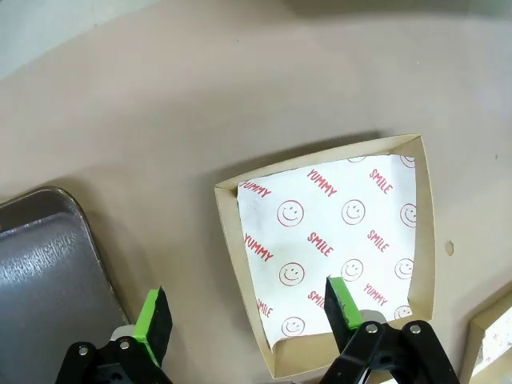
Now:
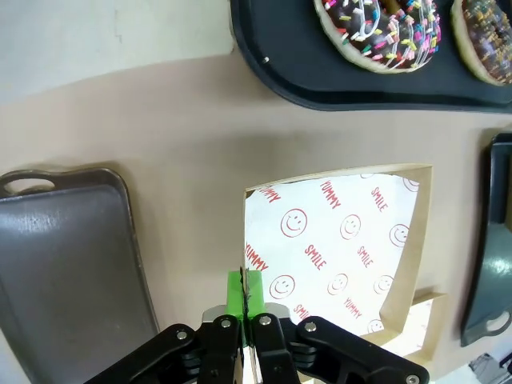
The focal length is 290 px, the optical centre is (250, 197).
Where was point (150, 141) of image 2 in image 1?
[113, 131]
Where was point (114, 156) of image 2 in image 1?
[65, 166]
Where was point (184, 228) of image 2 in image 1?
[189, 257]
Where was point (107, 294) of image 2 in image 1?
hidden
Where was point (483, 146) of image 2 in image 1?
out of view
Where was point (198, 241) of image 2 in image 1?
[214, 273]
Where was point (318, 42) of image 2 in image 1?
out of view
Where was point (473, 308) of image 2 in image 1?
out of view
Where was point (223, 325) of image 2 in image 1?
on the gripper
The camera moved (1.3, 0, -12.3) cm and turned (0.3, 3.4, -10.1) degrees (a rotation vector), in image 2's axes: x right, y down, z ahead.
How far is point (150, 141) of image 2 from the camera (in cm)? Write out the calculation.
Match in image 1: (113, 131)
Lens distortion: too large to triangulate
Depth ≈ 29.9 cm
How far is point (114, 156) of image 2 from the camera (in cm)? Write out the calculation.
Match in image 1: (65, 166)
Lens distortion: too large to triangulate
Depth ≈ 29.6 cm
